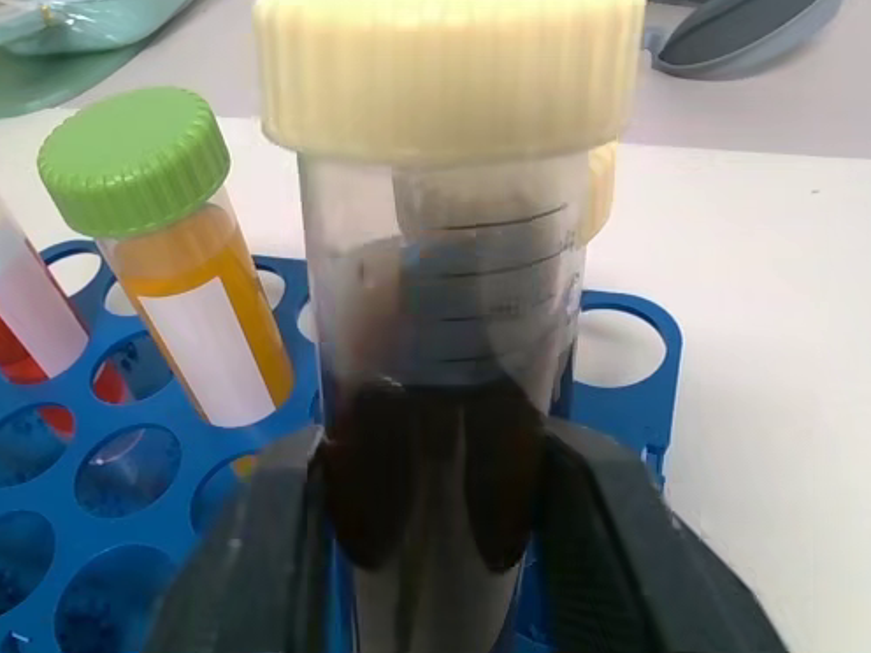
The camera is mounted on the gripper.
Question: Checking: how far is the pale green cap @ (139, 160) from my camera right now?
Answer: The pale green cap @ (139, 160) sits about 5.0 inches away.

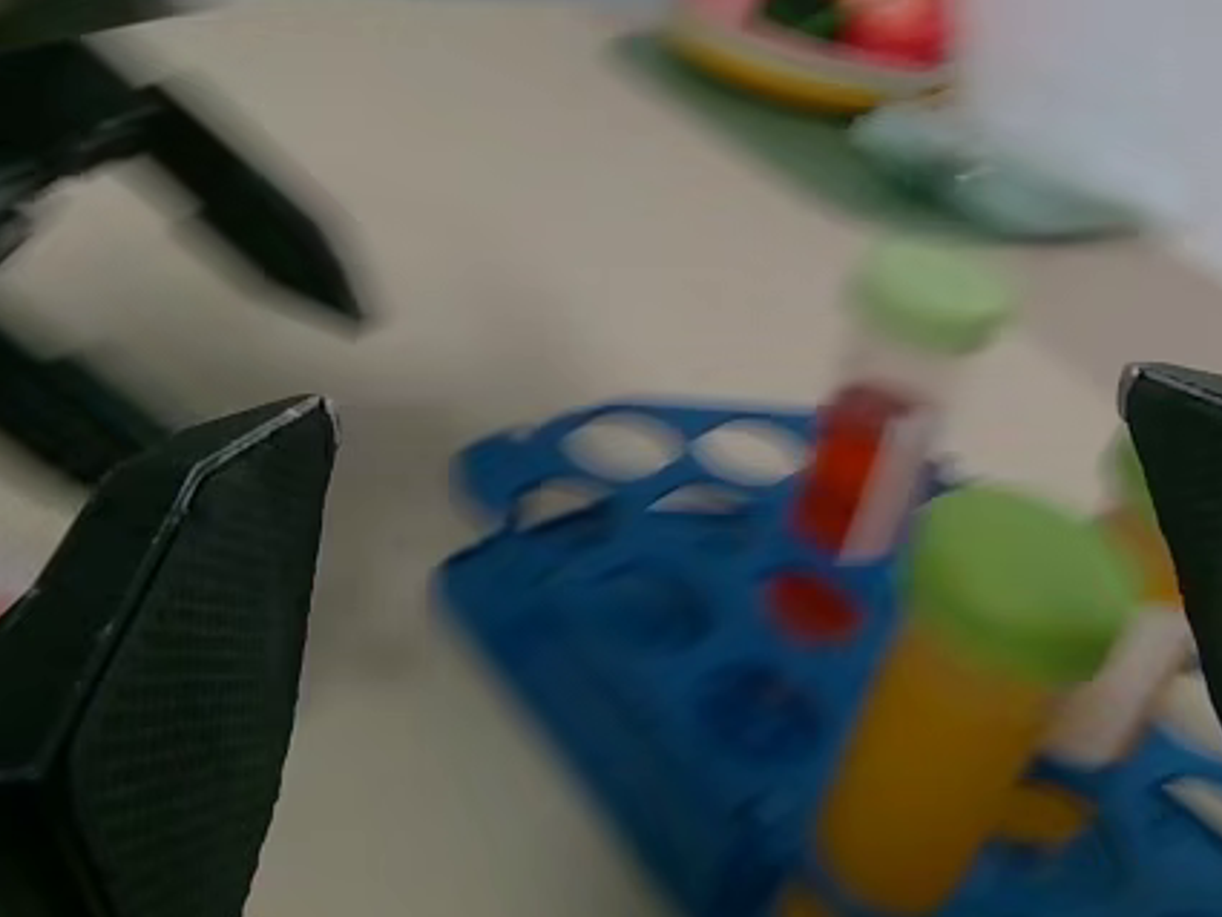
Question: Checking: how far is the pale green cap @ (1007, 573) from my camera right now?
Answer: The pale green cap @ (1007, 573) sits about 6.5 inches away.

